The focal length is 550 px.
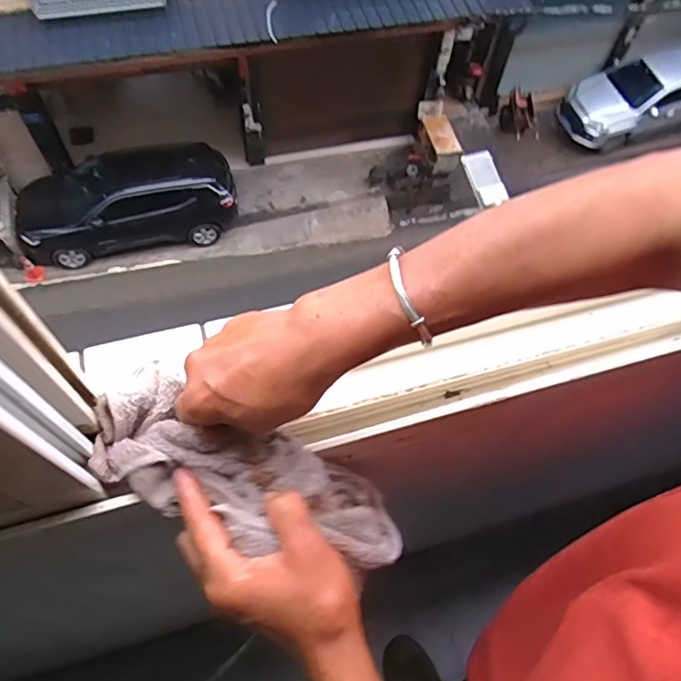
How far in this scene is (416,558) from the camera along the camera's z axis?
1.200 metres

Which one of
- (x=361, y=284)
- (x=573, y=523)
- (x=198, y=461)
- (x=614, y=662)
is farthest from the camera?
(x=573, y=523)

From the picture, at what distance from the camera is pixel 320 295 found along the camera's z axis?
0.322 metres

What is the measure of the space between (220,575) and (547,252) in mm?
260

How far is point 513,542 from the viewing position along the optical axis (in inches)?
46.13

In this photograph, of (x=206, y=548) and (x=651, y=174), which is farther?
(x=206, y=548)

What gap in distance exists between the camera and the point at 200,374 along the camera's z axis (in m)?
0.339

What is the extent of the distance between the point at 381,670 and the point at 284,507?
0.992 meters

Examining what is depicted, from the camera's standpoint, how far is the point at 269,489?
1.192 ft

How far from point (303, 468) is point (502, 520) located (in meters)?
0.927

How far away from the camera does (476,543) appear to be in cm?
118.7

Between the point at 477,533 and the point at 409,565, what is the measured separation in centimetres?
16.5

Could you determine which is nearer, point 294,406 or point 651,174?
point 651,174

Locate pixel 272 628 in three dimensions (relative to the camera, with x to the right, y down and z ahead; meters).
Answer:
(-0.040, 0.170, 0.321)

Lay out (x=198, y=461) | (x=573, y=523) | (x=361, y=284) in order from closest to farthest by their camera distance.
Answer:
(x=361, y=284)
(x=198, y=461)
(x=573, y=523)

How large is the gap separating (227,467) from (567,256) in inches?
9.67

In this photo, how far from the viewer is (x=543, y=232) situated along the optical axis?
0.918 ft

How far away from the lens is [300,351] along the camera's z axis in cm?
31.1

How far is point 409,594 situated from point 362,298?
1060mm

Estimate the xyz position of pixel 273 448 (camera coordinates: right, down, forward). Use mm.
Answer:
(-46, 74, 375)

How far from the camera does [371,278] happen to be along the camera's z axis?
12.49 inches

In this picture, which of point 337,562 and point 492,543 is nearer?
point 337,562

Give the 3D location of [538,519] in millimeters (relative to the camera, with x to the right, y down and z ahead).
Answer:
(416, 376, 1148)
